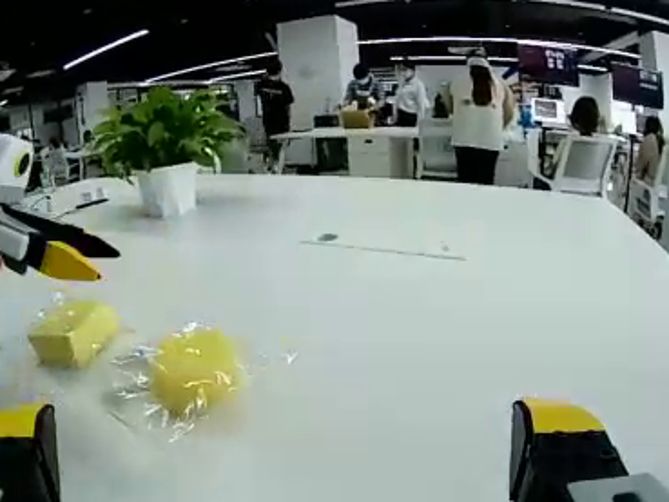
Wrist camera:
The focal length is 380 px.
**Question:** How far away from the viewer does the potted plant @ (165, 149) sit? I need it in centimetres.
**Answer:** Around 80.6 centimetres.

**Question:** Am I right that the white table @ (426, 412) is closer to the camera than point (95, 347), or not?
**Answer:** yes

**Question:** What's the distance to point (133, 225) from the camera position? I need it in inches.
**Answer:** It's about 33.1 inches away.

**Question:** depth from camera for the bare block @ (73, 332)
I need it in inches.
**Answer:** Maybe 12.6 inches.

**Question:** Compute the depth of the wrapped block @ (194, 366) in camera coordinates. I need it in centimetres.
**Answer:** About 28.7 centimetres.

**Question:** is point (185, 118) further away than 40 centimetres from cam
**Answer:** yes

